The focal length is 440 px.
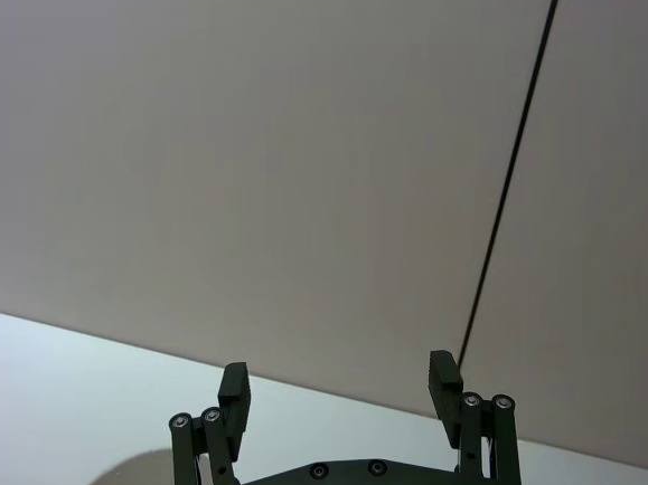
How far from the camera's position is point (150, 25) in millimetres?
396

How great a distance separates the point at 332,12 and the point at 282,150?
0.127m

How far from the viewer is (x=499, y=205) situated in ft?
1.286

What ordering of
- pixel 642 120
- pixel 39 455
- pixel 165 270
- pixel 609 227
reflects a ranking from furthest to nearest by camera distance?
pixel 165 270 > pixel 39 455 > pixel 609 227 > pixel 642 120

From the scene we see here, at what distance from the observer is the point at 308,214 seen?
17.38 inches

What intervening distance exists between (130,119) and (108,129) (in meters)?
0.031

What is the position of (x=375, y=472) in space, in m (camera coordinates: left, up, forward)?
(-0.013, -0.059, 0.113)

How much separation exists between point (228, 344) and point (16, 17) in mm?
407

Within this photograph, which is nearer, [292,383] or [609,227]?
[609,227]

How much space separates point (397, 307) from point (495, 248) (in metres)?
0.118

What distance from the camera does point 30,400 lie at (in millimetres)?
480

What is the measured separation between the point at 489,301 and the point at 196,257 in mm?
319

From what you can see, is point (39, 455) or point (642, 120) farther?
point (39, 455)

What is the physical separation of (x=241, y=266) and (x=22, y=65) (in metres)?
0.299

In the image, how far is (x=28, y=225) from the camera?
0.540 m

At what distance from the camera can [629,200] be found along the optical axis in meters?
0.363

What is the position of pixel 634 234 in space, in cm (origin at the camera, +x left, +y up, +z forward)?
(-26.8, 0.7, 37.4)

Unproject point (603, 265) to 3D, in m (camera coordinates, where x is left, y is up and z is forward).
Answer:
(-0.254, -0.021, 0.393)

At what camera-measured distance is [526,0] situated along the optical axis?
0.320 metres

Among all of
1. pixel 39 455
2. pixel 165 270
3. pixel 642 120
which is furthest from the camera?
pixel 165 270

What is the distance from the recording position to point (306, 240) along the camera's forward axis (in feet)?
1.497

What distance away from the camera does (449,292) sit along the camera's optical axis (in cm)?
44.3

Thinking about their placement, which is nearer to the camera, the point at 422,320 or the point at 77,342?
the point at 422,320
